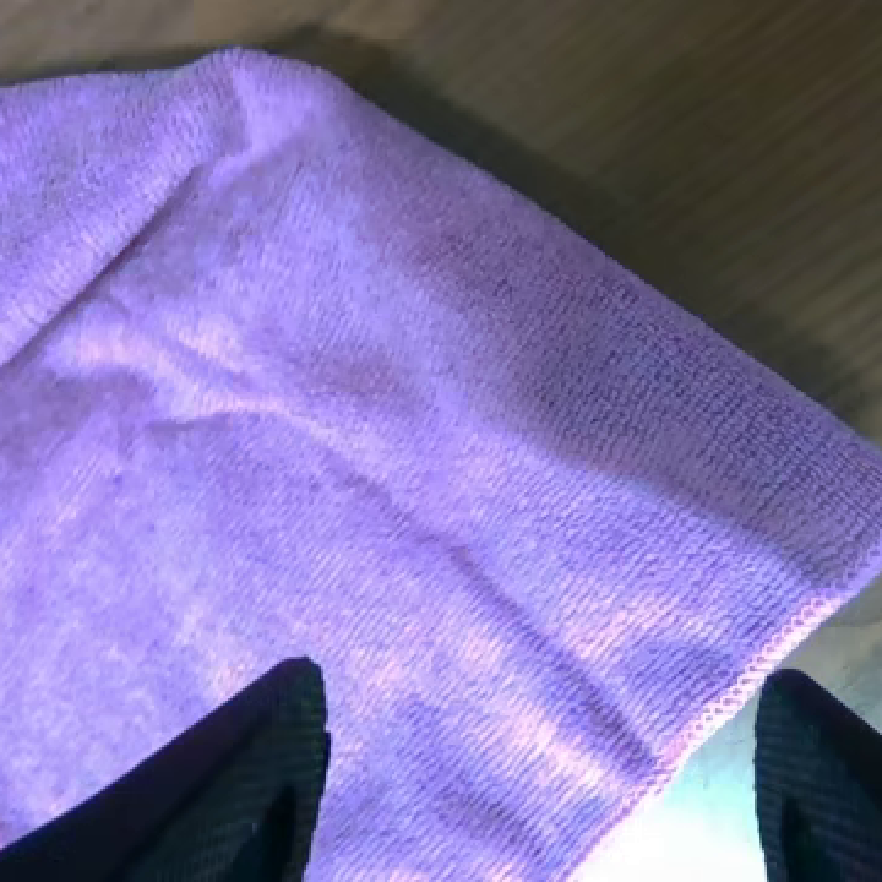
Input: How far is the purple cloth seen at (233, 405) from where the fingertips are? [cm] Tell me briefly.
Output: Close to 14.0 cm.
